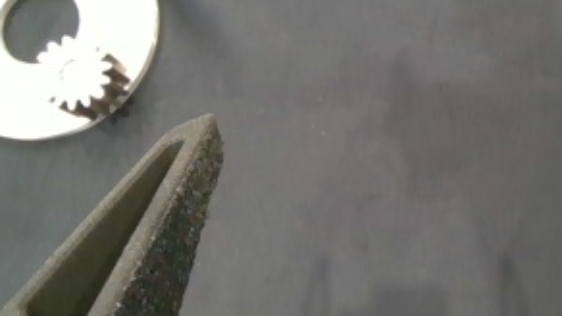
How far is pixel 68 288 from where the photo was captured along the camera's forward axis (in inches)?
3.58

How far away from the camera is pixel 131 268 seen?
9.0cm

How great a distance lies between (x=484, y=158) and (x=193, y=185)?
26.5 centimetres

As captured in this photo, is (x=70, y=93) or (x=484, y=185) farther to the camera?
(x=70, y=93)

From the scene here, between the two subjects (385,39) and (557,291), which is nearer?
(557,291)

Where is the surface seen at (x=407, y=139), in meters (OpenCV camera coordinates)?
(0.073, -0.011, 0.355)

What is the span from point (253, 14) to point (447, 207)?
0.536 feet

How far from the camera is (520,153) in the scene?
1.118 ft

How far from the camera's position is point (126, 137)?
387mm

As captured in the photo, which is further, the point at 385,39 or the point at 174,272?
the point at 385,39

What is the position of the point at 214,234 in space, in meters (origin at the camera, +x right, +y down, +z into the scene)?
(-0.035, 0.043, 0.367)

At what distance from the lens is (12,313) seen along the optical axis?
85 millimetres

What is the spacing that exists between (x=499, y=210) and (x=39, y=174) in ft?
0.873

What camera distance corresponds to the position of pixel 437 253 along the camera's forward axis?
0.341m

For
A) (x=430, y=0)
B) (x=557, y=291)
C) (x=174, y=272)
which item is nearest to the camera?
(x=174, y=272)

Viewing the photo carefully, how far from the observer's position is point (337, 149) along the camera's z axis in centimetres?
36.1

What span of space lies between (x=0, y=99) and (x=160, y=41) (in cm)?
9.5

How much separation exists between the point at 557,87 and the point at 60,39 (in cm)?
29.7

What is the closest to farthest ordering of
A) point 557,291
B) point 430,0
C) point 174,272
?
point 174,272
point 557,291
point 430,0

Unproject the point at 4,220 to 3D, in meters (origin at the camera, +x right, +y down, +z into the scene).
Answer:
(-0.154, 0.036, 0.392)

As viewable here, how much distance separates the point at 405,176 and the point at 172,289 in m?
0.264

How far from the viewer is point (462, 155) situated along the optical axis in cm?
34.7

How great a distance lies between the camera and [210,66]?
0.385 m
